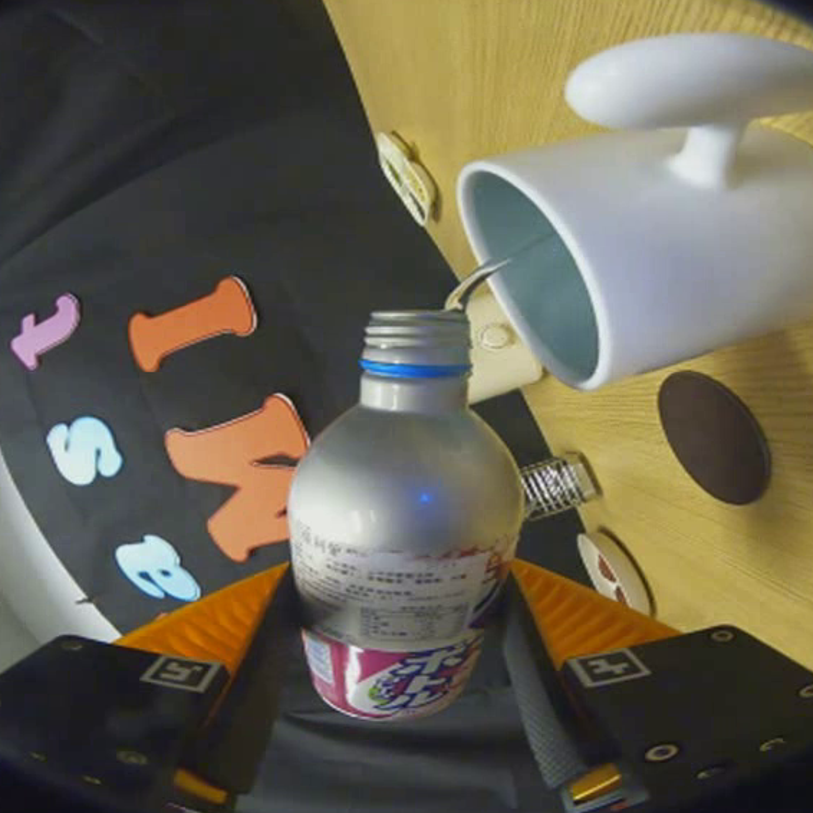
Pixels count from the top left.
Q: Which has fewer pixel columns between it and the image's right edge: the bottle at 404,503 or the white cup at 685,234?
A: the white cup
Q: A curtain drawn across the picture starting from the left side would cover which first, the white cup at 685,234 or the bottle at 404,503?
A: the bottle
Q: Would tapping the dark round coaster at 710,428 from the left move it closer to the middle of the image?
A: no
